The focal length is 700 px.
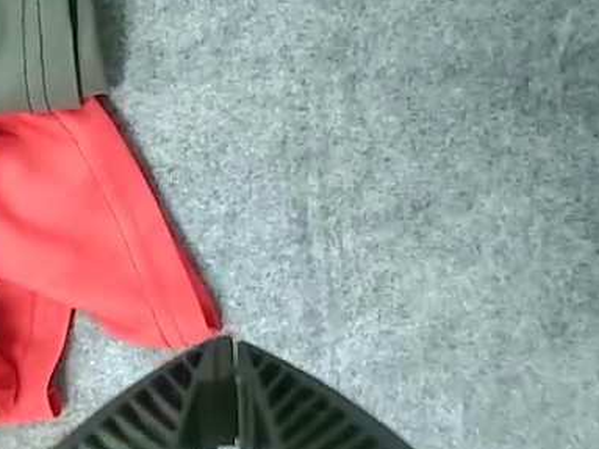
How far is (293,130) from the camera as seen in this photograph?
26.5 cm

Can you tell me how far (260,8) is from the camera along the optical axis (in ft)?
0.868

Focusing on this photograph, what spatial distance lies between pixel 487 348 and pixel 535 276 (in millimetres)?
31

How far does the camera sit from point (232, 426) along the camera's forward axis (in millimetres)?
119

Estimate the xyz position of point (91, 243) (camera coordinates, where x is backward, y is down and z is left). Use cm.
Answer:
(-26.3, 0.7, 7.8)

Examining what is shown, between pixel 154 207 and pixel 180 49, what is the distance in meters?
0.061

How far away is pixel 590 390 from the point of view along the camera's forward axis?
25.1cm

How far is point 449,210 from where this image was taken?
0.257 meters

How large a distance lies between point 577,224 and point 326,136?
94mm

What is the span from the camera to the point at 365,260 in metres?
0.262

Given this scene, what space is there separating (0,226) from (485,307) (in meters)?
0.180

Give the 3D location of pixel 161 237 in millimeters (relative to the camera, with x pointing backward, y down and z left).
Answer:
(-265, 5, 52)

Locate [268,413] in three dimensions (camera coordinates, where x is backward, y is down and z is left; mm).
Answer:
(-107, 29, 5)

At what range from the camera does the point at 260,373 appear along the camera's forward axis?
119 millimetres

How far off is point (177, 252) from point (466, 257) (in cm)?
10.7

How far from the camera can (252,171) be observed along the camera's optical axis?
0.268 metres

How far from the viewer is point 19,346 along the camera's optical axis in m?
0.280
